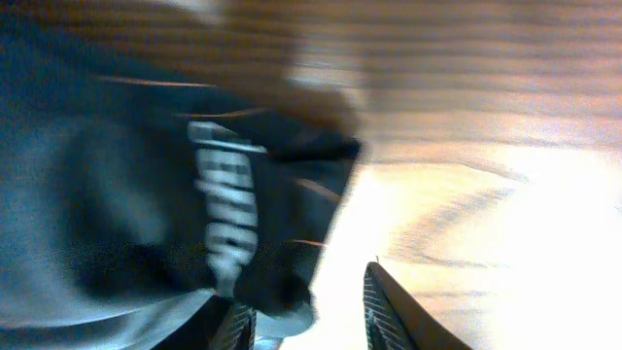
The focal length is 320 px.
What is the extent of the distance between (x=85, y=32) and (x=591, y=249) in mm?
229

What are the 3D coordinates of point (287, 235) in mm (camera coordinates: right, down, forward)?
(-8, 23, 116)

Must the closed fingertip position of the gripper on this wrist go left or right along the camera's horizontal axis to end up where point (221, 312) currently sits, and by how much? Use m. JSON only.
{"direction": "left", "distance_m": 0.018}

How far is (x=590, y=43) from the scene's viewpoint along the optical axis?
0.098 m

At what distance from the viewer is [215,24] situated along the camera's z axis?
0.084 metres

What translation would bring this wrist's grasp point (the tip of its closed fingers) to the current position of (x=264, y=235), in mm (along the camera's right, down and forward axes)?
(-15, -13, 19)

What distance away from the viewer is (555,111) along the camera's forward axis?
0.111m

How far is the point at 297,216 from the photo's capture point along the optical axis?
11.5 centimetres

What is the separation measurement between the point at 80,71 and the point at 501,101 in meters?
0.130

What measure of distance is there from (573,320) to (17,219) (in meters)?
0.290

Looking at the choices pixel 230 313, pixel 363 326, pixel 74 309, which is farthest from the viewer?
pixel 363 326

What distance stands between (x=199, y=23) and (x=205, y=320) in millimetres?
73

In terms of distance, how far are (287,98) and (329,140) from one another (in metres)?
0.020

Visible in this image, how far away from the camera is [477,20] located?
0.091 m

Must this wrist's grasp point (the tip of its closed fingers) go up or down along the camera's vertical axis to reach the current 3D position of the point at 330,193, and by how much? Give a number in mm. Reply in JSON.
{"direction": "up", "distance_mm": 27}

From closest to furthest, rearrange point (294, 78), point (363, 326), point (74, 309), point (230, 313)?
1. point (230, 313)
2. point (294, 78)
3. point (74, 309)
4. point (363, 326)

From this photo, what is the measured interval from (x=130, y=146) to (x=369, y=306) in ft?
0.281

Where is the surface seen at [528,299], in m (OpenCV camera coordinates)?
(0.126, 0.072, 0.179)

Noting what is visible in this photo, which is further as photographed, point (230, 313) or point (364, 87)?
point (364, 87)

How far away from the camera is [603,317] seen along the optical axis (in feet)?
0.653

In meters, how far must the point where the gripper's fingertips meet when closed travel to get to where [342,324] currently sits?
0.092

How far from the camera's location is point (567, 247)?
0.156m

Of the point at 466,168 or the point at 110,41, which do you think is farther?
the point at 466,168

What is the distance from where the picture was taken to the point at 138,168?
10.1 cm

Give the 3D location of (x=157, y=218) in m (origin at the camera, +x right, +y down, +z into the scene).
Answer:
(-0.053, 0.016, 0.110)

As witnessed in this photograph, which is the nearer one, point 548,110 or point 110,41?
point 110,41

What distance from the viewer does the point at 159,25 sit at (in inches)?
3.25
